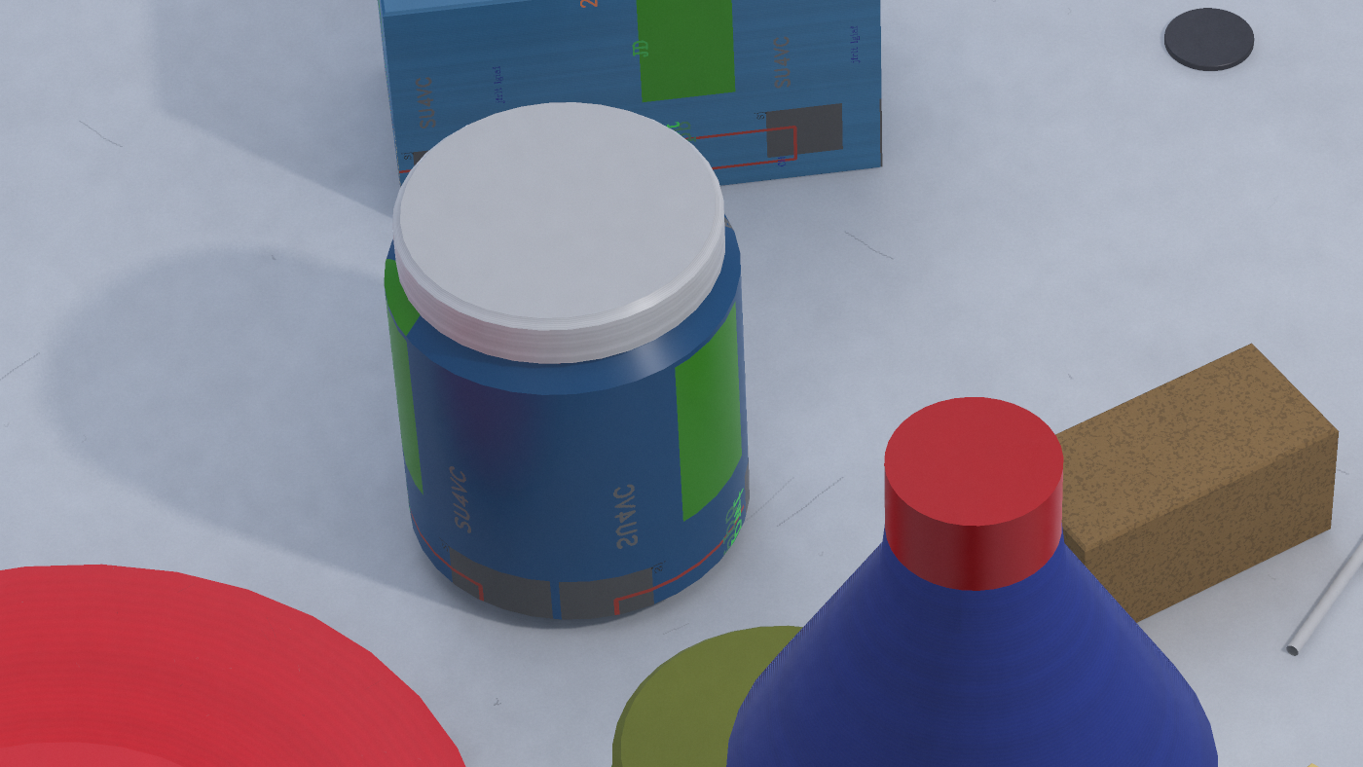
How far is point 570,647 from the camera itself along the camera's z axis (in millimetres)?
1205

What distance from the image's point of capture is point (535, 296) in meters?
1.142

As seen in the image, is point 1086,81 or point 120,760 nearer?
point 120,760

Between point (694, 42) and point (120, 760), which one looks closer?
point (120, 760)

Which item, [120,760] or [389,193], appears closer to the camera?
[120,760]

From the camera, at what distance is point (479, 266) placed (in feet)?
3.774

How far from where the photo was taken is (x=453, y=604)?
1.216m

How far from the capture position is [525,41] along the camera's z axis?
4.183ft

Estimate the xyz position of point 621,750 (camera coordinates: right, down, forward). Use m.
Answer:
(-0.013, 0.078, 1.031)

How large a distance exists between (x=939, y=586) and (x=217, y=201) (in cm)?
54.2

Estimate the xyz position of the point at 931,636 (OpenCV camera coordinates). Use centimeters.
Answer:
(4.2, 4.3, 82.3)

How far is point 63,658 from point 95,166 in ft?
0.627

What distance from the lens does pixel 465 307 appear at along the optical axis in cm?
114.2

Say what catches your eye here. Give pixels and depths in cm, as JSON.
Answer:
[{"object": "coin", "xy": [1209, 39], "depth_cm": 135.3}]

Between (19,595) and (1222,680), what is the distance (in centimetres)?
29.7

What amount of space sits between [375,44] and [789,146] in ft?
0.431

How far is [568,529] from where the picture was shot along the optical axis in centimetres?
118.0

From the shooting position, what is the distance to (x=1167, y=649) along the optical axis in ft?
3.927
